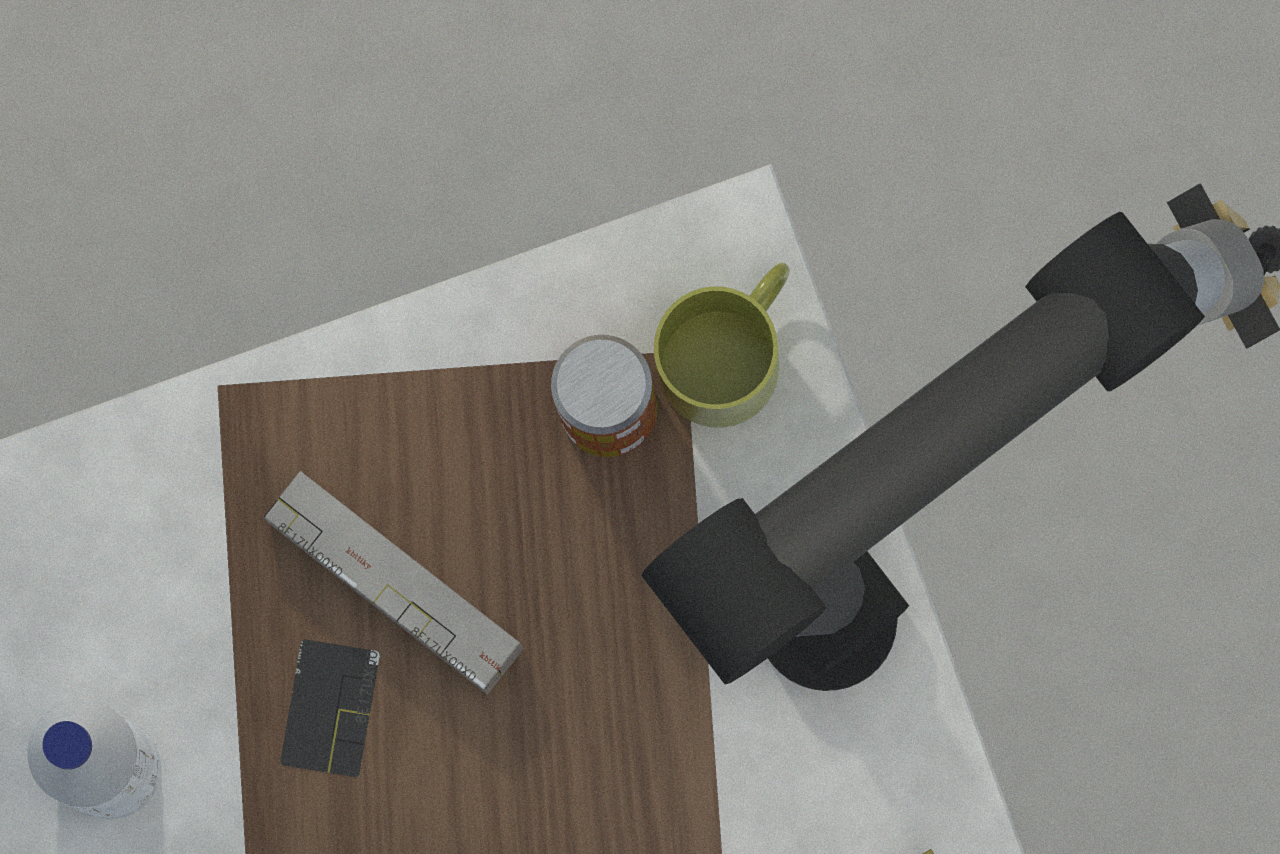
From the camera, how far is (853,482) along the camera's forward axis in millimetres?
2942

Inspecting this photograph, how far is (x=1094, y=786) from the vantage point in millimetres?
4253

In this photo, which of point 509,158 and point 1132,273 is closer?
point 1132,273

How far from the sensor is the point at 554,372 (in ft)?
11.21

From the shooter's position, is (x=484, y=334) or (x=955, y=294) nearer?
(x=484, y=334)

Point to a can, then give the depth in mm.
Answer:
(604, 395), 3411 mm

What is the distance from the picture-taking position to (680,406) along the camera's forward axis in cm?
348.5

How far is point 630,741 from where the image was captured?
350.1 centimetres

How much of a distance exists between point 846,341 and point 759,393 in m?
0.87

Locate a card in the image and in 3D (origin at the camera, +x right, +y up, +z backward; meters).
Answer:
[330,708], at (-0.208, -0.189, -3.510)

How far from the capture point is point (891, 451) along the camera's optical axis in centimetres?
295.2

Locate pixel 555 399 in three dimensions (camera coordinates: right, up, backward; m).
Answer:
(-0.055, 0.018, -3.414)

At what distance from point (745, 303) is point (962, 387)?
20.04 inches

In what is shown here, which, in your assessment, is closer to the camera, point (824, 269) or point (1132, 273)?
point (1132, 273)

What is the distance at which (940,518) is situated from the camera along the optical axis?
4.29 meters

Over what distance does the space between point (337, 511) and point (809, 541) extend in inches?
24.95

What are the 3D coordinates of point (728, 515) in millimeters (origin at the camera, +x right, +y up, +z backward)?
(49, -49, -2913)

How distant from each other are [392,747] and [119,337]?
91.4cm

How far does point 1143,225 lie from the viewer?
4315mm
